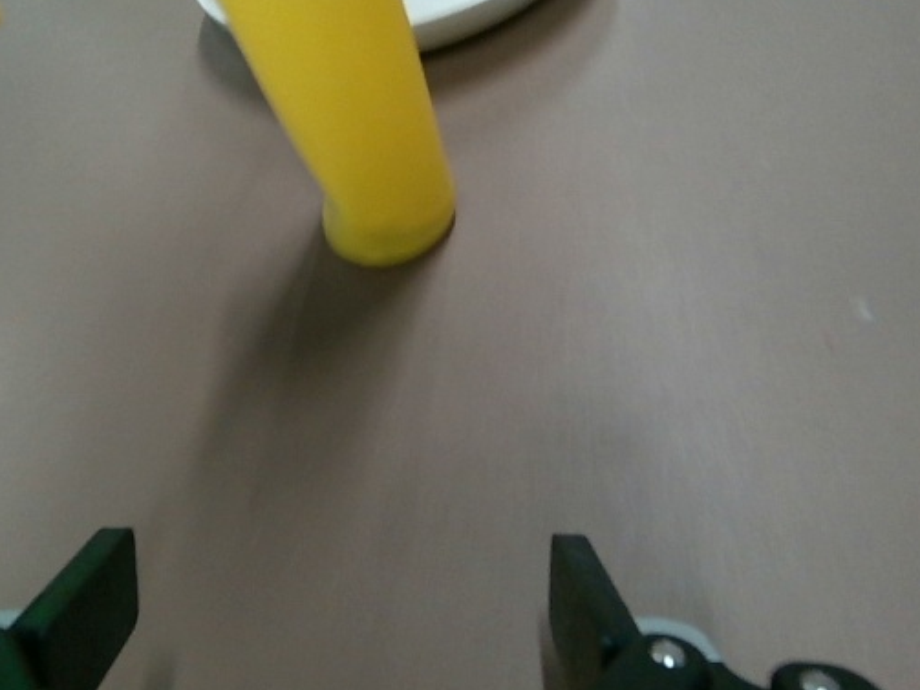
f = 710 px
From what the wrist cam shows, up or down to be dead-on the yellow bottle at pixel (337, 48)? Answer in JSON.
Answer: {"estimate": "up"}
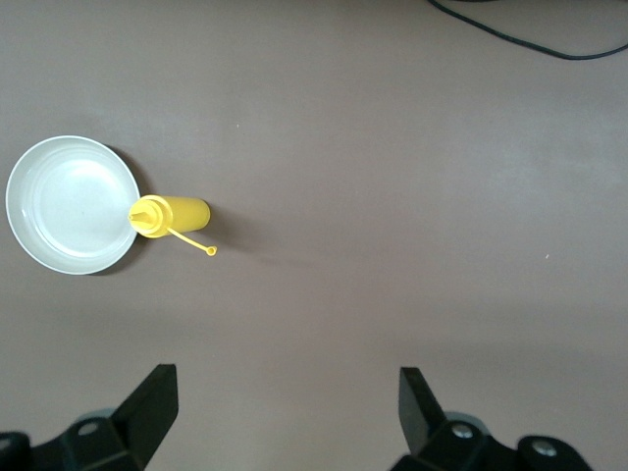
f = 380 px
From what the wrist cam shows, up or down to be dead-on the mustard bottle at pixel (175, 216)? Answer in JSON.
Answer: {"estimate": "up"}
